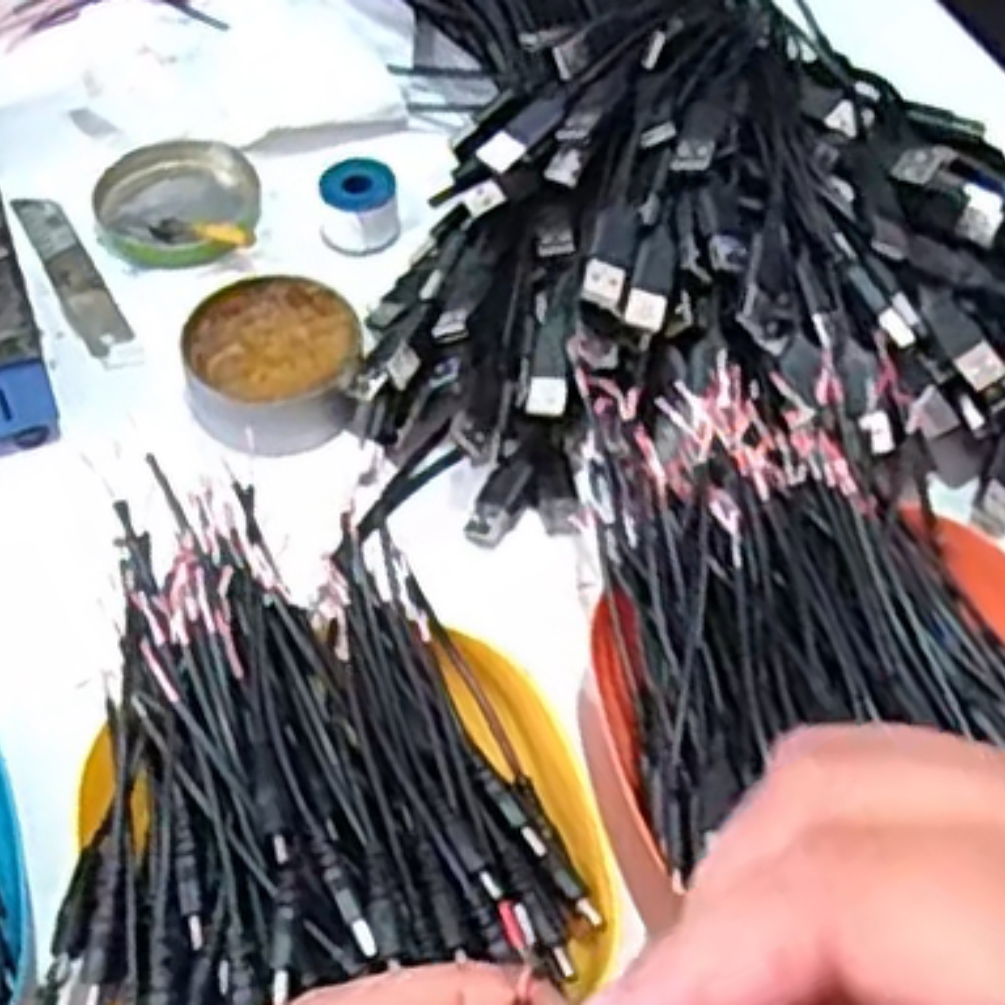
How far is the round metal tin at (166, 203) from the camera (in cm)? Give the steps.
Edges: (91, 203), (261, 203)
Physical size ~ 6.9 cm
Size in pixels = 261 - 91 = 170 px
Focal length ~ 1560 px
Distance from the camera = focal length * physical size / size in pixels = 1560 * 6.9 / 170 = 63.3 cm
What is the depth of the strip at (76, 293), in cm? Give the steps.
Edges: (27, 198), (122, 366)
Physical size ~ 7.6 cm
Size in pixels = sqrt((122 - 27)**2 + (366 - 198)**2) = 193 px
Distance from the camera = focal length * physical size / size in pixels = 1560 * 7.6 / 193 = 61.4 cm
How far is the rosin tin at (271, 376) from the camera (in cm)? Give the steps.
Edges: (180, 355), (363, 355)
Physical size ~ 6.5 cm
Size in pixels = 363 - 180 = 183 px
Distance from the camera = focal length * physical size / size in pixels = 1560 * 6.5 / 183 = 55.4 cm
